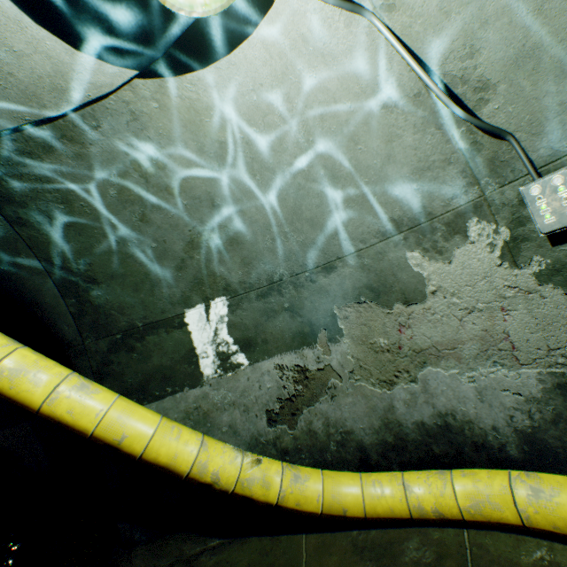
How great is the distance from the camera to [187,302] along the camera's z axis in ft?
12.2

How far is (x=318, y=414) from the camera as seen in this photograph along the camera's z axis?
11.6 ft

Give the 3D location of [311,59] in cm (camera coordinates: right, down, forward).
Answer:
(22, -173, 219)

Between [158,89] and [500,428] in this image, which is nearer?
[158,89]

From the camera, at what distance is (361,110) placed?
2.45m

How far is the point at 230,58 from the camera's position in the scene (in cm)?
216

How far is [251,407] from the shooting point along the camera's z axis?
3684 millimetres

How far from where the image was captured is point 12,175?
8.39 ft

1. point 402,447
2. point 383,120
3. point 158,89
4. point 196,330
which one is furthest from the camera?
point 196,330

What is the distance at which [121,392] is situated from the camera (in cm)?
362

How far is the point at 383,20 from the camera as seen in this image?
1940 mm

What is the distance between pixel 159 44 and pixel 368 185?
2.04 m

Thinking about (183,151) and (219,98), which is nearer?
(219,98)

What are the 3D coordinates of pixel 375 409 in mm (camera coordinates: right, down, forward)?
(1076, 1482, 3328)

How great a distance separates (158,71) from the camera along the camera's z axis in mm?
2156

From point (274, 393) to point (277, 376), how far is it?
220mm

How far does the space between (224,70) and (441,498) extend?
13.7ft

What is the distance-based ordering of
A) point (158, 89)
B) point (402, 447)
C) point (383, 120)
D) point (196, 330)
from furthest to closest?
1. point (196, 330)
2. point (402, 447)
3. point (383, 120)
4. point (158, 89)

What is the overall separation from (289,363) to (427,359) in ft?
5.26

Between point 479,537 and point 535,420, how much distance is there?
1.16 m

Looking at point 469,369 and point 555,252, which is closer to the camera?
point 555,252

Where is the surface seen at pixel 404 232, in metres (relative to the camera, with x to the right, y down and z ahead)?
(1.24, -0.52, 2.92)

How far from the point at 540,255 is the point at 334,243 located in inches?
71.0
